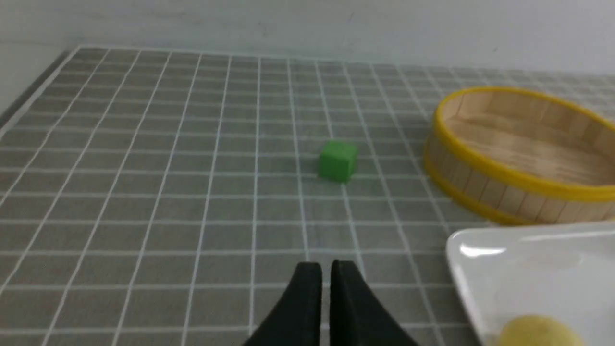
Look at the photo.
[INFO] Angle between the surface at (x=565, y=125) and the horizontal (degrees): 75°
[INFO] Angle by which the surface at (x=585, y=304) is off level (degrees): 1°
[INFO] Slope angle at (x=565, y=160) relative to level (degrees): 7°
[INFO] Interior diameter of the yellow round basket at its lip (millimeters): 199mm
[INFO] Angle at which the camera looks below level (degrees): 37°
